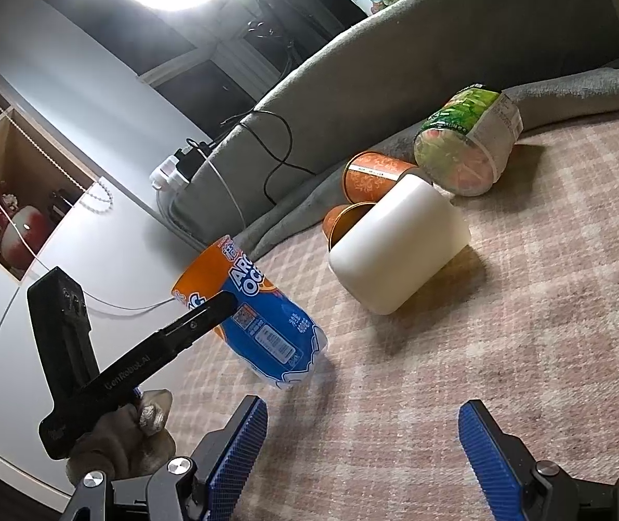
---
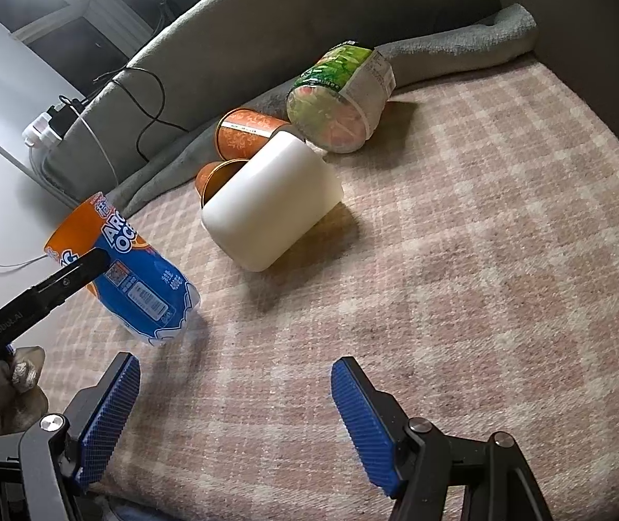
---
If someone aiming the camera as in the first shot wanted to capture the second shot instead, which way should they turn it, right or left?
Right.

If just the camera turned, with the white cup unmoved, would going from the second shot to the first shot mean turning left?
Yes.

